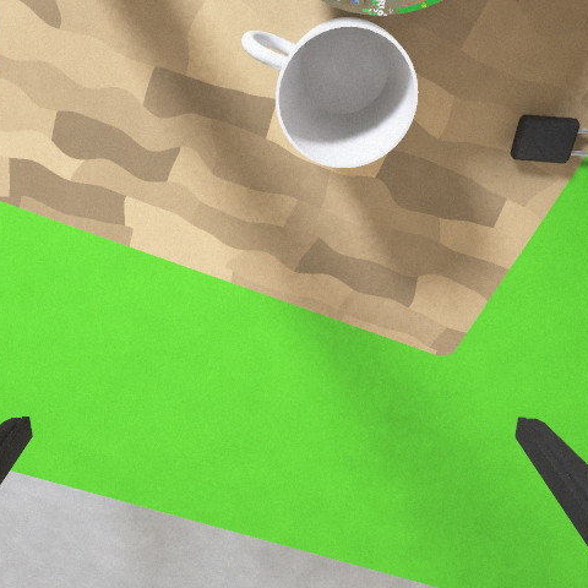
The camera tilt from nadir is 32 degrees.
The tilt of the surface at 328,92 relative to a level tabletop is 0 degrees.
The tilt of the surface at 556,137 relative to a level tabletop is 0 degrees.
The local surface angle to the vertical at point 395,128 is 3 degrees.
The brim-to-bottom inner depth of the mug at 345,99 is 105 mm.
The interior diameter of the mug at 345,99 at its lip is 91 mm.
